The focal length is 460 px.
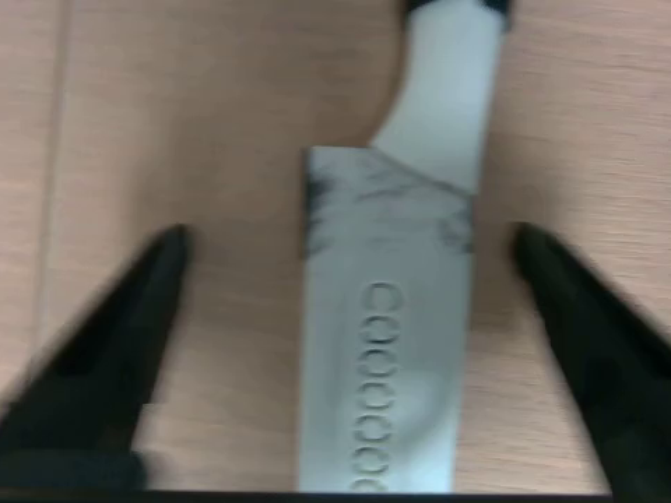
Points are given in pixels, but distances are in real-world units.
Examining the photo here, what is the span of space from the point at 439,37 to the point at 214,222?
0.082 m

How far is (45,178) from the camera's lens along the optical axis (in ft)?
0.446

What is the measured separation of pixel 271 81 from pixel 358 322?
77mm

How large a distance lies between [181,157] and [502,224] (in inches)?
3.91

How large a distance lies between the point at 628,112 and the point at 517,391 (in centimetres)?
9.1

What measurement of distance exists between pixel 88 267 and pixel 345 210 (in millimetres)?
81

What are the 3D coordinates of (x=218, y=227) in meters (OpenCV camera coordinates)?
(-0.035, -0.007, 0.137)

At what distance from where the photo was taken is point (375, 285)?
12.5 centimetres

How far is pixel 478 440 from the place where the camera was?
0.452 ft

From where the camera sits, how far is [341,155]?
0.127 meters

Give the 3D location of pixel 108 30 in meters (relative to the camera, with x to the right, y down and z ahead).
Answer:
(-0.070, -0.069, 0.137)

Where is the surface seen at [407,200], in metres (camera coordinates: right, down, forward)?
(0.020, -0.014, 0.125)

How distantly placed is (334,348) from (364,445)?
29 millimetres

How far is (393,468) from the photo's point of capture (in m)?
0.128

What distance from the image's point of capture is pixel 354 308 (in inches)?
4.91

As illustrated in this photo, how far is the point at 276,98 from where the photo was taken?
13.8 cm

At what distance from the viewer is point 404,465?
5.05 inches

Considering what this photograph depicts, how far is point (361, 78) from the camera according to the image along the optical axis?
0.452 ft
